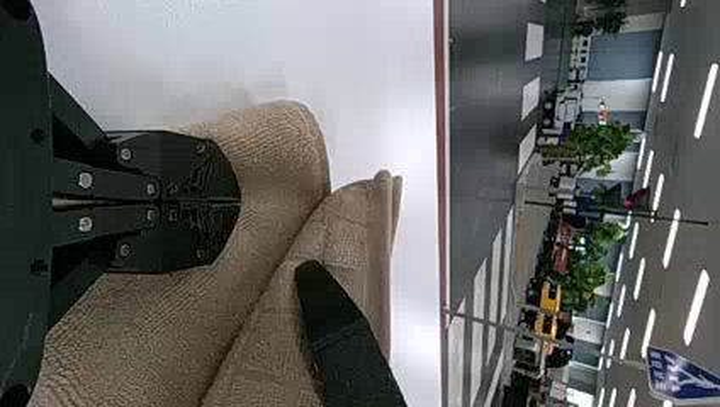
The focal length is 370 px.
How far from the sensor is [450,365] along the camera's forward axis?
3.792 metres

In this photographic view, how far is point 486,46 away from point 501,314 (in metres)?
4.228

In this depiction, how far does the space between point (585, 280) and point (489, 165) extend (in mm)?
5848

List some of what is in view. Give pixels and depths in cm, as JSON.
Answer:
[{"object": "blue road sign", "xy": [683, 373], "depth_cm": 248.6}]

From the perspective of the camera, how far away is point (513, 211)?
583.4 centimetres

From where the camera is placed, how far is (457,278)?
144.36 inches

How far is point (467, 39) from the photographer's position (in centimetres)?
309.8

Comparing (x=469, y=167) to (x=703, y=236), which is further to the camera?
(x=703, y=236)

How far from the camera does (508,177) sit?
519.6 cm

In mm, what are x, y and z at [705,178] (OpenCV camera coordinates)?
(5622, -376, 5930)

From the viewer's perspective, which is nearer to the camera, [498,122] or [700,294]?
[498,122]

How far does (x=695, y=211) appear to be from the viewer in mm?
6130

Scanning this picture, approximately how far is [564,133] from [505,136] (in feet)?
13.990

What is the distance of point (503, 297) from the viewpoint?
6009 mm

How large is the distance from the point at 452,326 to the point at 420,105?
3637mm

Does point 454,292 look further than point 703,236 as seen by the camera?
No

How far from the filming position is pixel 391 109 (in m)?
0.355

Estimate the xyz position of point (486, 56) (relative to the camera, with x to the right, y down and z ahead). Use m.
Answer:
(1.258, -1.449, 3.645)
